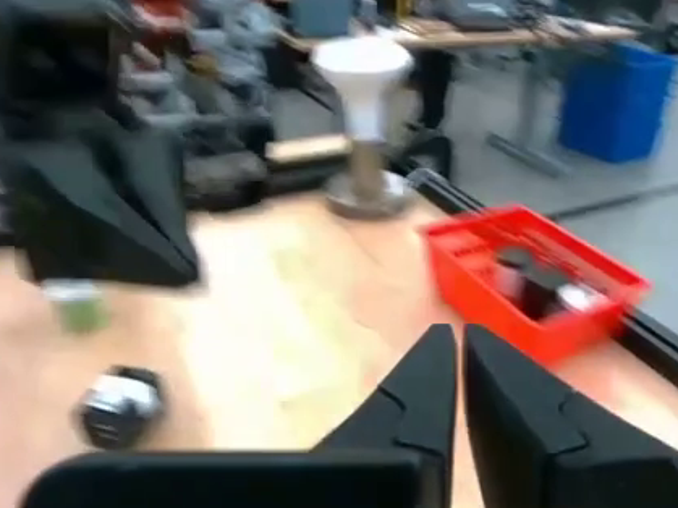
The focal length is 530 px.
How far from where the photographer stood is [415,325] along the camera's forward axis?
0.413 metres

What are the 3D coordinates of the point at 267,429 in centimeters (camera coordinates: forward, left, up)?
(33.3, 4.3, -10.9)

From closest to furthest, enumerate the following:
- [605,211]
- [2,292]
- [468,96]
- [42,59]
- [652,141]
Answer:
1. [42,59]
2. [2,292]
3. [605,211]
4. [652,141]
5. [468,96]

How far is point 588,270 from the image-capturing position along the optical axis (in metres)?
0.394

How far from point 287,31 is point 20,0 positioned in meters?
2.025

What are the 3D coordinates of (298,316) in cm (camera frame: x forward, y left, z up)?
(43.1, 3.1, -5.0)

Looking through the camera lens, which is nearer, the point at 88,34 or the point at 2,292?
the point at 88,34

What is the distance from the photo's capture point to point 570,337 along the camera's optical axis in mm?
347

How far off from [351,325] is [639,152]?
3175 millimetres

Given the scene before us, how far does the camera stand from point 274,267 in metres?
0.496

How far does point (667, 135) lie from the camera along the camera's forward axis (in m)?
3.308

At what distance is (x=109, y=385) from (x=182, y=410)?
0.160ft

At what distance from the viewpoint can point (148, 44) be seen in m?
2.015

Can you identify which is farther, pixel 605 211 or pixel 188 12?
pixel 605 211

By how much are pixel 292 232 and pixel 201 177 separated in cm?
28.4

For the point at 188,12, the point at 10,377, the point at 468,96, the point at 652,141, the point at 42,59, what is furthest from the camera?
the point at 468,96

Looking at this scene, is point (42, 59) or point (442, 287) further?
point (442, 287)

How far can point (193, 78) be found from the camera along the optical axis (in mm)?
2107

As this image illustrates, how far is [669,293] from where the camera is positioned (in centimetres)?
179.2

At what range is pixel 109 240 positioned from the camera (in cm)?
20.8

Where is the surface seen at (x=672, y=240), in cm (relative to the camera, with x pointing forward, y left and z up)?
(212.0, -146.3, 6.2)

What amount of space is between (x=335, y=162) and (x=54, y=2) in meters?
0.463

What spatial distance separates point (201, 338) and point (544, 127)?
10.997 ft
